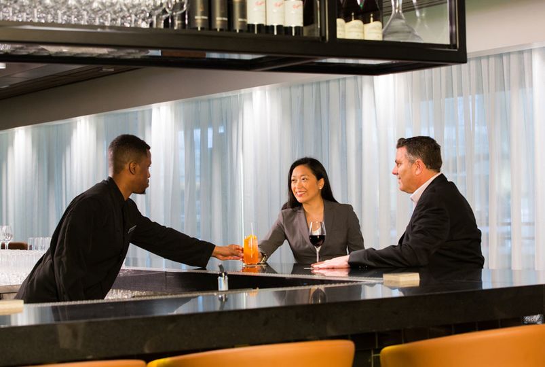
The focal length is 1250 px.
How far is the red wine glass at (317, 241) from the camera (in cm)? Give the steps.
Endpoints: (317, 221), (317, 262)
Real size ≈ 19.1 cm
Size in pixels = 262 − 221 = 41 px
Distance from the camera = focal length × real size / size in pixels = 1250 × 19.1 / 41 = 582.3 cm
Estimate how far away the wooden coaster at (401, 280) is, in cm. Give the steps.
Endpoints: (382, 280), (420, 279)
Real size ≈ 12.9 cm
Size in pixels = √((420 − 382)² + (280 − 279)²) = 38 px
Distance from the camera = focal length × real size / size in pixels = 1250 × 12.9 / 38 = 424.3 cm
